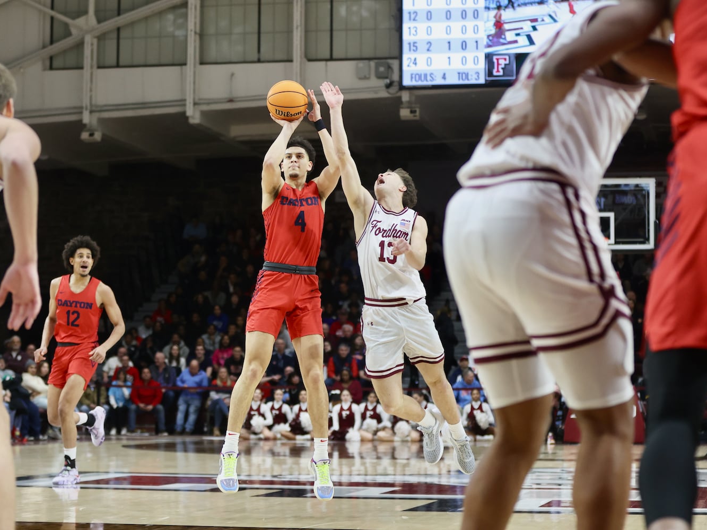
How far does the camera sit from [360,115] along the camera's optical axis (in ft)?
61.6

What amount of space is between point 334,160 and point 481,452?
556 cm

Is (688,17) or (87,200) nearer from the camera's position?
(688,17)

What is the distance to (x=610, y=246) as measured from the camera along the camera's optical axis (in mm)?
13415

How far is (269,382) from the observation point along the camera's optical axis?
1664cm

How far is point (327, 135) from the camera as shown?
6613 mm

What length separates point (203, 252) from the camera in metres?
22.2

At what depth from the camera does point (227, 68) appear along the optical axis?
17.5 meters

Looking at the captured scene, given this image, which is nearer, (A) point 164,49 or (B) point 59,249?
(A) point 164,49

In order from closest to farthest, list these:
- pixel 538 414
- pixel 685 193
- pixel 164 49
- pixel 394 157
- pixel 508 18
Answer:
pixel 685 193
pixel 538 414
pixel 508 18
pixel 164 49
pixel 394 157

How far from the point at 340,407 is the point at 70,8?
883cm

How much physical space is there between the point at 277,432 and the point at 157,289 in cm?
846

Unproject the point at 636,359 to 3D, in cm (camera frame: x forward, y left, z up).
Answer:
(1744, -486, -163)

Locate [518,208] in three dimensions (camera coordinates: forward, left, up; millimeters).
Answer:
(2497, -409, 140)

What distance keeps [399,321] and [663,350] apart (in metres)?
5.40

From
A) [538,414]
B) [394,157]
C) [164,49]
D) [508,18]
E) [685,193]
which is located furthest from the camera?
[394,157]

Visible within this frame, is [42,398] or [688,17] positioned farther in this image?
[42,398]

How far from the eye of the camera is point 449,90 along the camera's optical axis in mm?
15402

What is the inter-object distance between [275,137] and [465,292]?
56.2 ft

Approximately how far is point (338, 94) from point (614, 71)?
161 inches

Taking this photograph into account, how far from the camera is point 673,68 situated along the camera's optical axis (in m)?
2.63

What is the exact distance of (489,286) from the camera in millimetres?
2594

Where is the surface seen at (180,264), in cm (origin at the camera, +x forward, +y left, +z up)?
(2221, 387, 1)
